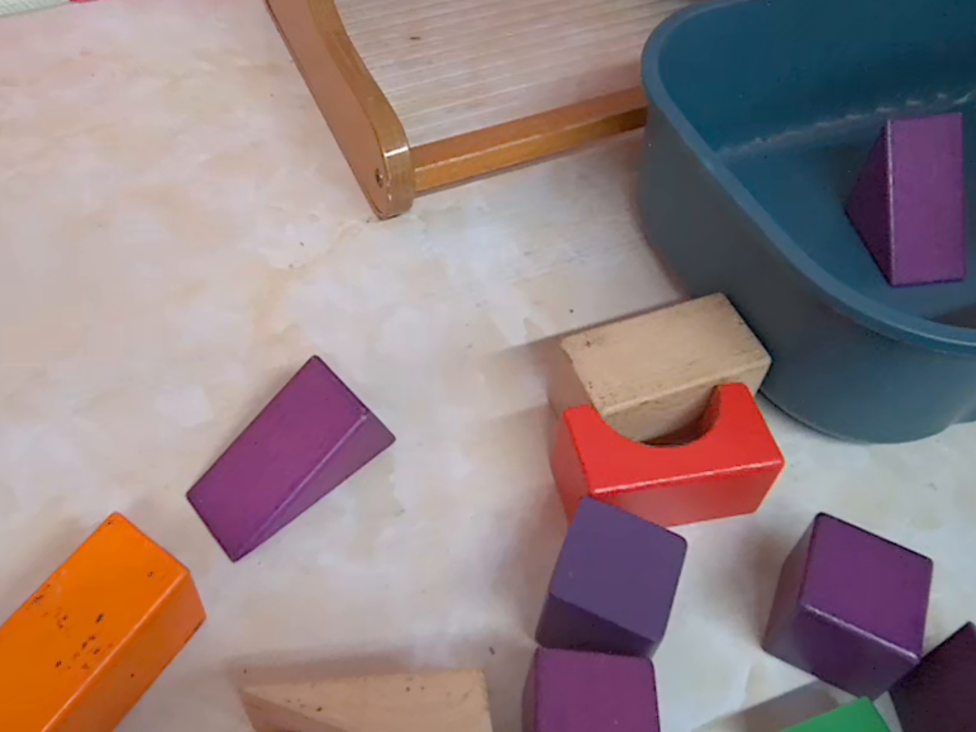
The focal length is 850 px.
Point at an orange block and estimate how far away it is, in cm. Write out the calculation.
Position in the image: (68, 656)
Endpoints: (24, 604), (131, 709)
Span in the image = sqrt((131 - 24)**2 + (709 - 604)**2) = 150 px
Actual span ~ 3.7 cm
Depth = focal length * actual span / span in the image = 850 * 3.7 / 150 = 21.0 cm
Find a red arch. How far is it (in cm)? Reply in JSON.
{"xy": [665, 474], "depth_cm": 24.1}
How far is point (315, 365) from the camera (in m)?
0.271
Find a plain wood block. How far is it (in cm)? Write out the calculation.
Position in the image: (660, 359)
Endpoints: (551, 402), (762, 348)
Span in the image = sqrt((762 - 551)**2 + (402 - 348)**2) = 218 px
Actual span ~ 6.7 cm
Depth = focal length * actual span / span in the image = 850 * 6.7 / 218 = 26.1 cm
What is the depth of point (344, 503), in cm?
26.8
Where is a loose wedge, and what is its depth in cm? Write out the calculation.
Position in the image: (287, 479)
Endpoints: (211, 534), (356, 396)
Span in the image = sqrt((356 - 211)**2 + (534 - 396)**2) = 200 px
Actual span ~ 5.9 cm
Depth = focal length * actual span / span in the image = 850 * 5.9 / 200 = 25.1 cm
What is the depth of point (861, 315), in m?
0.227
